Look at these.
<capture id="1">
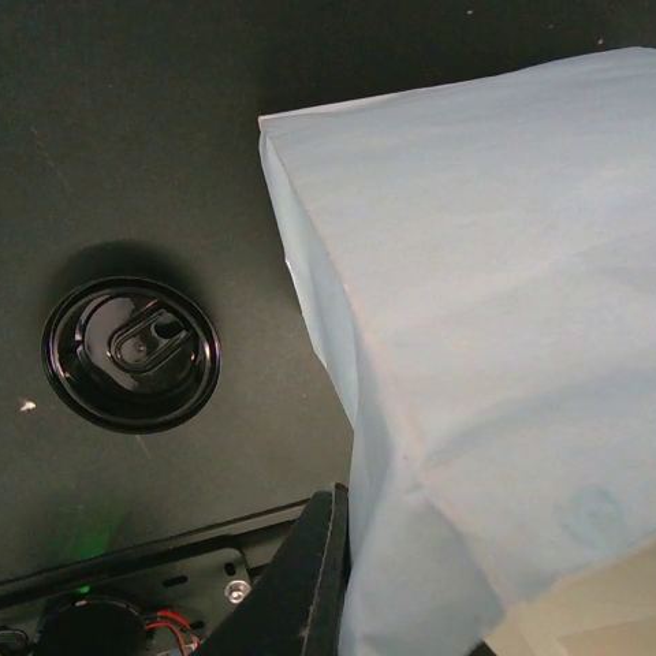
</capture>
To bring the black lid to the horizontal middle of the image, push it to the right.
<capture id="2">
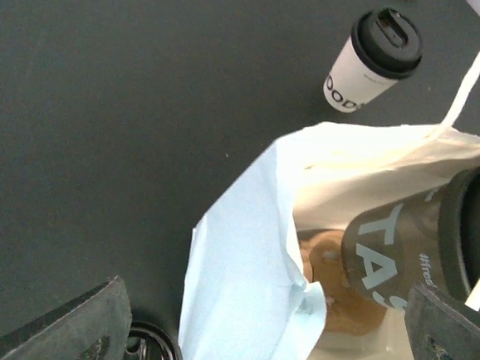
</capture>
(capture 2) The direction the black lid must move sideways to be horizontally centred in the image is left.
